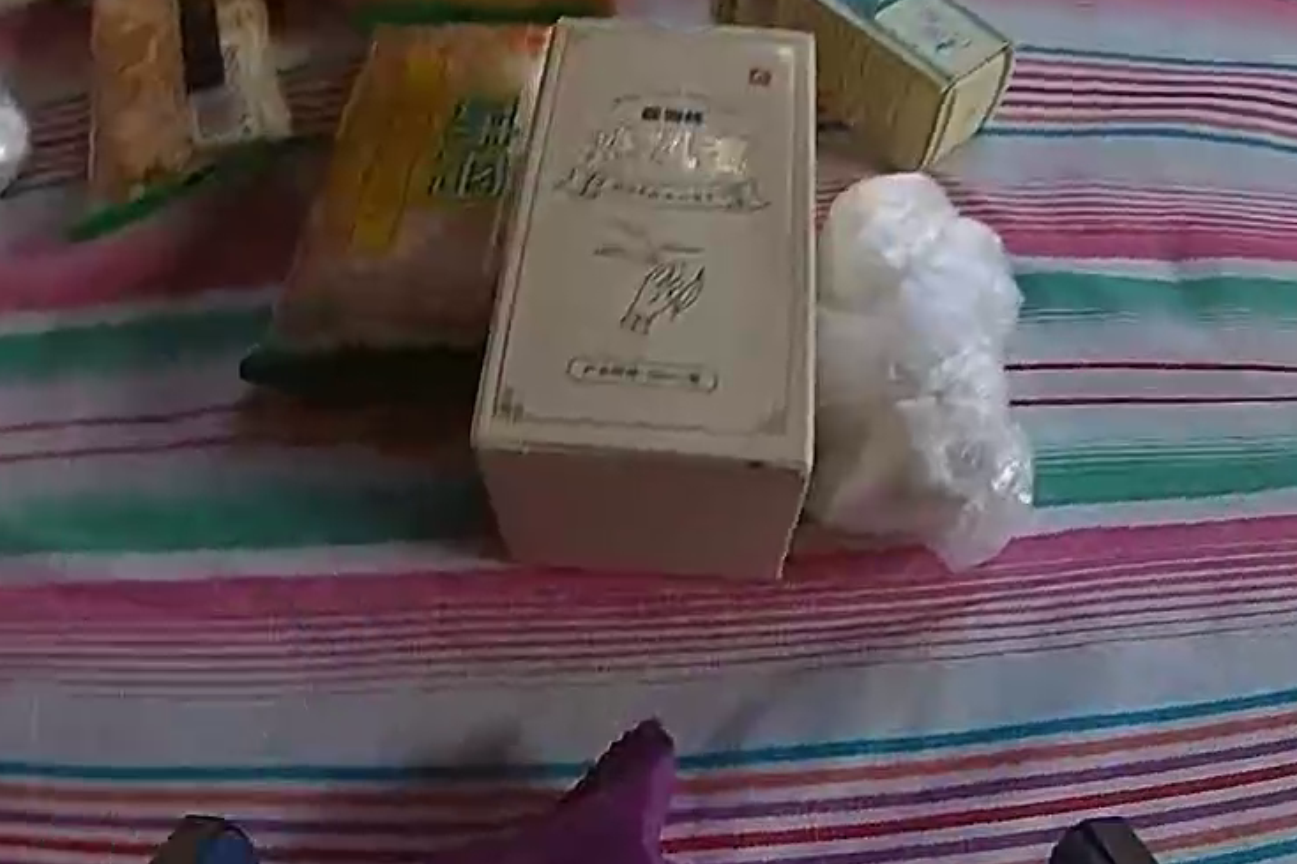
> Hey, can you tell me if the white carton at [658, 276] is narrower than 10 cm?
yes
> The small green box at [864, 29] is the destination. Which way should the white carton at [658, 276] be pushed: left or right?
right
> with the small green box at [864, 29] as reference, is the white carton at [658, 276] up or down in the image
down
